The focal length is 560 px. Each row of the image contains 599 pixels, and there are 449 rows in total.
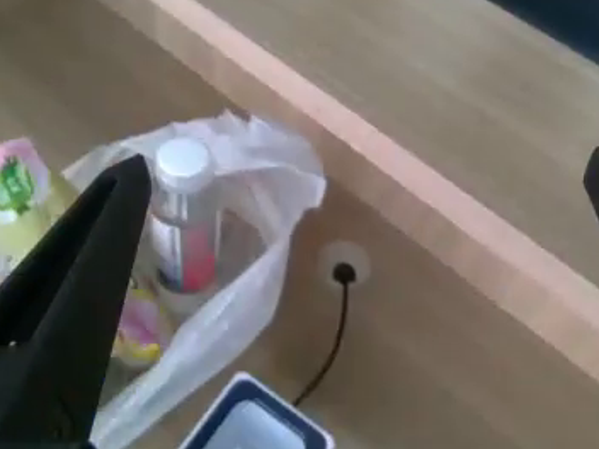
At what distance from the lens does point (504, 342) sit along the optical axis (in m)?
0.558

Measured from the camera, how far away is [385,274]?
58.3 centimetres

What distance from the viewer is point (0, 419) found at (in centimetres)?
6.6

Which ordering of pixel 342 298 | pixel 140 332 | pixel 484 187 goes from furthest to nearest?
pixel 342 298
pixel 140 332
pixel 484 187

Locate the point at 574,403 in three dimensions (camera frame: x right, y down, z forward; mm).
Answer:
(267, 174, 534)

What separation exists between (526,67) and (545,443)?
1.120 ft

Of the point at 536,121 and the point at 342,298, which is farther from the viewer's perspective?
the point at 342,298

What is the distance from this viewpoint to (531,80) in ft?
1.328

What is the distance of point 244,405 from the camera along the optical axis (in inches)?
16.91

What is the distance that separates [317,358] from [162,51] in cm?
42.3

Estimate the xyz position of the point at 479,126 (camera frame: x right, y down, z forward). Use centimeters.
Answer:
(12.1, -6.6, 36.5)

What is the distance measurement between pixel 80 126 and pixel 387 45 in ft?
1.249

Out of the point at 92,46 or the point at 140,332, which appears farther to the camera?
the point at 92,46

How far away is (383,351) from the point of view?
1.772 feet

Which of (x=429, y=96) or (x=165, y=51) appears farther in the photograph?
(x=165, y=51)

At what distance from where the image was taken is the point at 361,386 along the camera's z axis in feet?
1.703

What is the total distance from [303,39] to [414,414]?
0.345m

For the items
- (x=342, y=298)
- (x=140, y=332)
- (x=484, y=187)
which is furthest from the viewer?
(x=342, y=298)

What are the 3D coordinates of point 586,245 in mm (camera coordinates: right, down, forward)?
(170, 12, 323)

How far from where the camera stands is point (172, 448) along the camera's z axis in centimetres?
47.2

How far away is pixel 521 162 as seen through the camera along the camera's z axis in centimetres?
35.3

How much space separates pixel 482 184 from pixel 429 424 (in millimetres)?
269

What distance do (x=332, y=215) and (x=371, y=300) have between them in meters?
0.106
